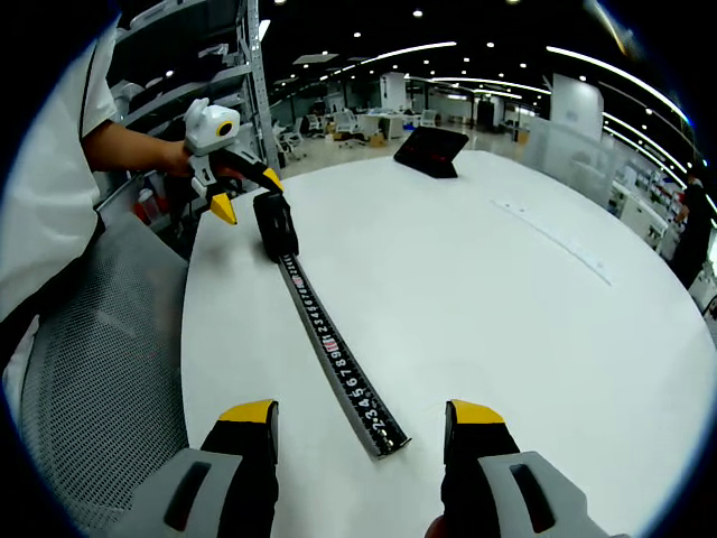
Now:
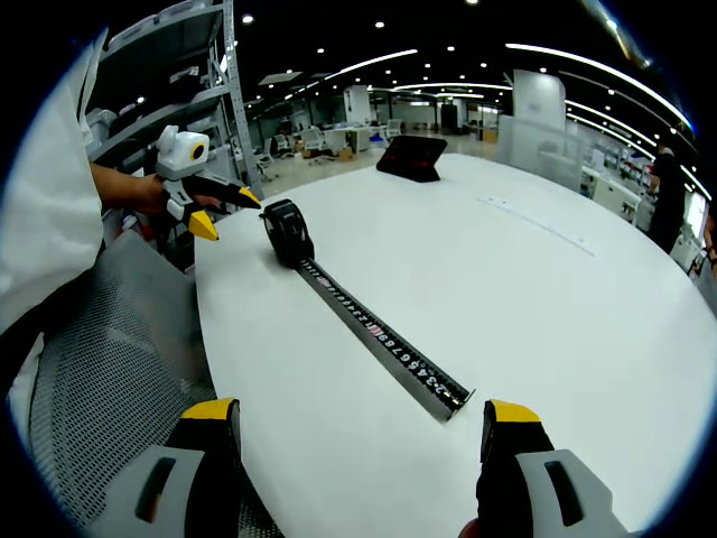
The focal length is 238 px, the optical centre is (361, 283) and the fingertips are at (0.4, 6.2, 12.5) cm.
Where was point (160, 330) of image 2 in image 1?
[147, 314]
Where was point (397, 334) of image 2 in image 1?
[350, 354]
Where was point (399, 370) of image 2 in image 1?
[341, 395]
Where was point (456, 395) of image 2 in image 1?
[392, 436]
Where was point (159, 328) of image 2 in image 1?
[146, 313]
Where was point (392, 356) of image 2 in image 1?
[337, 379]
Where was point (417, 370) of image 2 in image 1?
[359, 399]
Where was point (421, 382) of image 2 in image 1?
[359, 414]
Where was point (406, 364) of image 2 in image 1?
[349, 390]
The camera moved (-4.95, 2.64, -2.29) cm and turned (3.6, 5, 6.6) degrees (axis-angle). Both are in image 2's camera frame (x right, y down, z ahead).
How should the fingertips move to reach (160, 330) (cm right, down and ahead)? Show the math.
Same point in image 1: (147, 314)
Lens distortion: too large to triangulate
Depth by eye ≈ 20.4 cm
Right of the camera ≈ -24.0 cm
Down from the camera ≈ 5.5 cm
From the fingertips = (right, down, depth) − fingertips = (-24.0, 5.5, 20.4) − (0.4, 6.2, 12.5) = (-24.4, -0.7, 7.9) cm
Would the fingertips close on that exact spot? no
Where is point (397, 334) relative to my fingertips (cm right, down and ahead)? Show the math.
Same point in image 1: (350, 354)
Lens distortion: small
Without the rotation = (350, 354) rotated by (-3.6, -5, -6.6) degrees = (338, 373)
Shift in x = 338 − 397 = -59 px
Pixels from centre = 338 − 361 = -23 px
Depth = (focal length × move right − pixels from centre × move ahead) / shift = (238 × (-4.95) − (-23) × (-2.29)) / (-59) = (-1178.1 − 52.67) / (-59) = -1230.77 / (-59) = 20.9 cm
Right of the camera ≈ 3.2 cm
Down from the camera ≈ 4.6 cm
From the fingertips = (right, down, depth) − fingertips = (3.2, 4.6, 20.9) − (0.4, 6.2, 12.5) = (2.8, -1.6, 8.4) cm
Would the fingertips close on that exact spot? no
